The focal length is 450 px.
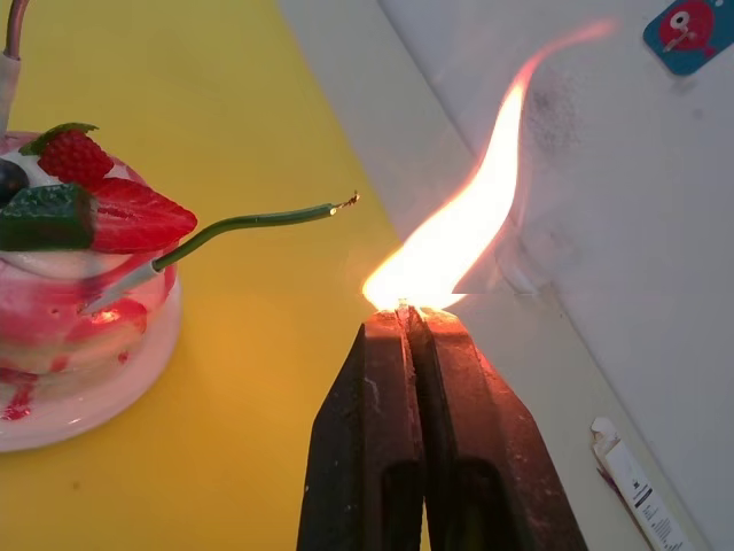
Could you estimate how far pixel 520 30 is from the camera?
0.557 m

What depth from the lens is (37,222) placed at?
0.406ft

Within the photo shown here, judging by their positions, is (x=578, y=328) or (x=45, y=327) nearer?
(x=45, y=327)

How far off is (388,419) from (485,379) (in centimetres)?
1.8

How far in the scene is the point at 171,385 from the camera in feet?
0.681

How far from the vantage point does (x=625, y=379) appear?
1.725 ft

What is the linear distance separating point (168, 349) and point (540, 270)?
39.3 centimetres

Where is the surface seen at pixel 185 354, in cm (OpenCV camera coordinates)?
(-9.0, 4.0, 21.8)

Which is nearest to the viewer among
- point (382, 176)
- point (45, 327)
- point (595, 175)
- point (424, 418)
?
point (424, 418)

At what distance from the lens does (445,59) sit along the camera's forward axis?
62.8 cm

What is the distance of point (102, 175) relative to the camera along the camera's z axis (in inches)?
5.77

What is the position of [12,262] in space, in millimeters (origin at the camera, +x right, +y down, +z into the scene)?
(-103, -3, 127)

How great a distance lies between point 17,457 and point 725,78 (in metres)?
0.614

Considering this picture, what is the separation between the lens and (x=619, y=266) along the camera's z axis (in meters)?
0.516

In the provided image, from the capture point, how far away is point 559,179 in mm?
547

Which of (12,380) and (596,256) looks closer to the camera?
(12,380)

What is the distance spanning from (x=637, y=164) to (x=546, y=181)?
0.100 meters

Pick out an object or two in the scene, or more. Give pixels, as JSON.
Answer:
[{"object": "flaming match", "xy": [404, 305]}]
